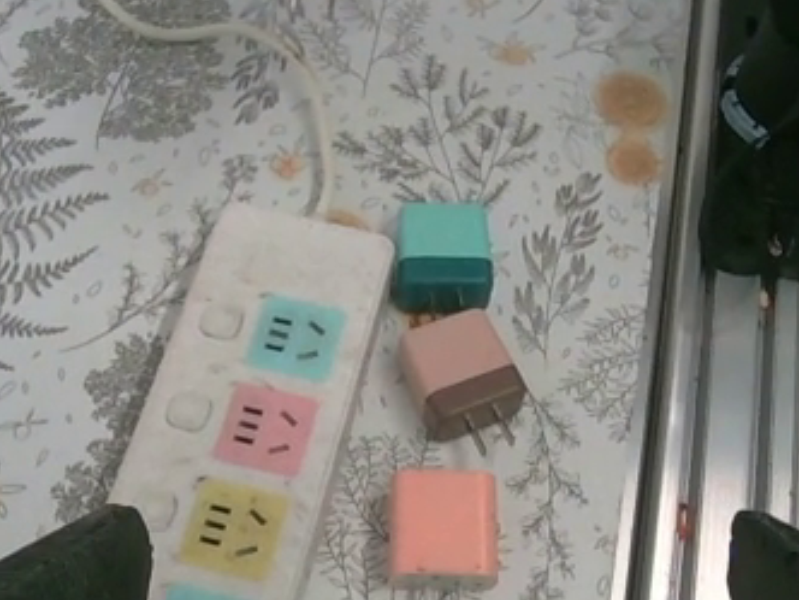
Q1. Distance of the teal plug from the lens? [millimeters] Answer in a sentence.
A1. It's roughly 411mm from the lens.

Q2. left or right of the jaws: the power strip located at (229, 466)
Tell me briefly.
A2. Should be left.

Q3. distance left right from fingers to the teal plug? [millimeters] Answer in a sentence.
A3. I'd say 3mm to the right.

